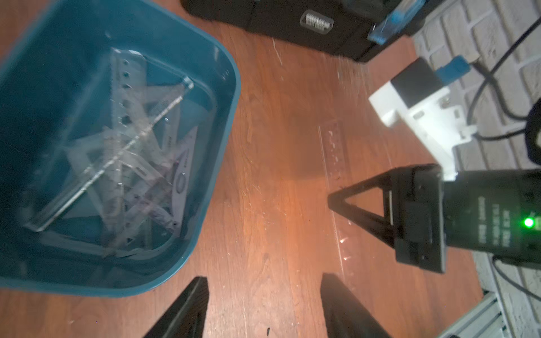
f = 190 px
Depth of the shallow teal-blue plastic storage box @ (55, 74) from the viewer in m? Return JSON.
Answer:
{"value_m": 0.170}
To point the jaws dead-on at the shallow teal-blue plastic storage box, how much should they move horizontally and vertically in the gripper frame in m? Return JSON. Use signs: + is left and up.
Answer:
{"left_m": 0.191, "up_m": 0.085}
